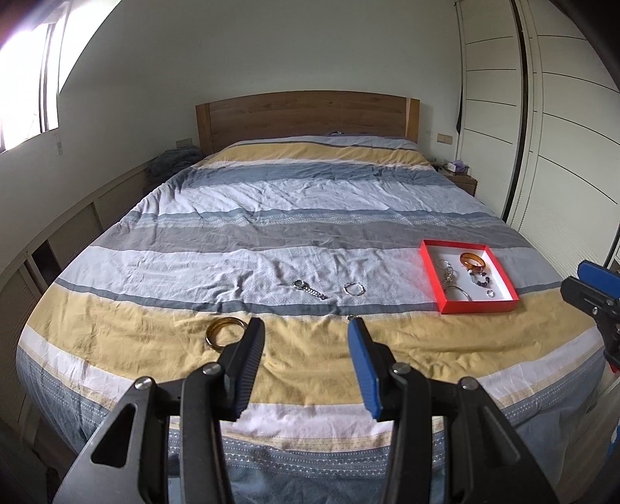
**depth of the spot at (170, 358)
A) 16.5 centimetres B) 32.9 centimetres C) 130.2 centimetres D) 65.5 centimetres**
B

**Judging by depth only, is the spot at (465, 294) nearer to the viewer than the spot at (307, 349)?
A) No B) Yes**
A

**Report the point-to-point distance between the spot at (307, 349) and the spot at (170, 358).
A) 5.8 centimetres B) 11.7 centimetres C) 2.9 centimetres D) 23.4 centimetres**
D

**Which is further into the scene, the spot at (223, 145) or the spot at (423, 297)?
A) the spot at (423, 297) B) the spot at (223, 145)**
B

**I'd like the distance from the camera to the spot at (419, 269).
A) 50.5 centimetres B) 13.1 centimetres C) 25.7 centimetres**
A

